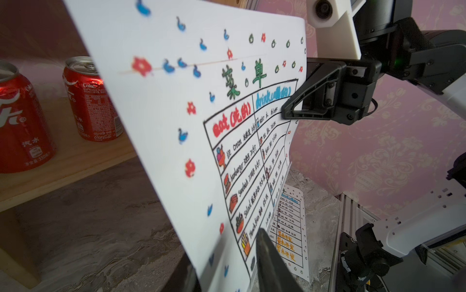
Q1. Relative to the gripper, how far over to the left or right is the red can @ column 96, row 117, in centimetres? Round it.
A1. Left 20 cm

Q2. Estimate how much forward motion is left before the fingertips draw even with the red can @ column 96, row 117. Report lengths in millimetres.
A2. Around 174 mm

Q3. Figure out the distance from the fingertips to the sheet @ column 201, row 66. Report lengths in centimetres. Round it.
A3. Around 9 cm

